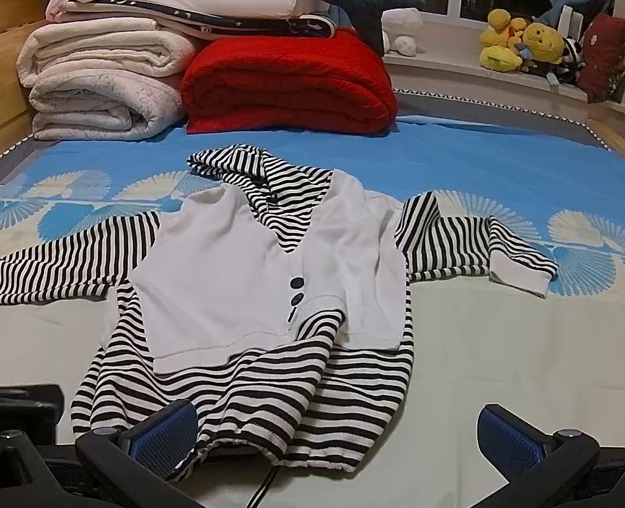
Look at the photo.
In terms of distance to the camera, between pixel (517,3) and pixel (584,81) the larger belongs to pixel (517,3).
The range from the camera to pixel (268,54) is 4ft.
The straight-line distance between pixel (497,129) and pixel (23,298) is 5ft.
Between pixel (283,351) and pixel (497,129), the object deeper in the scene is pixel (497,129).
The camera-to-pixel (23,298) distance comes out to 2ft.
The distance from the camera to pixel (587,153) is 4ft.
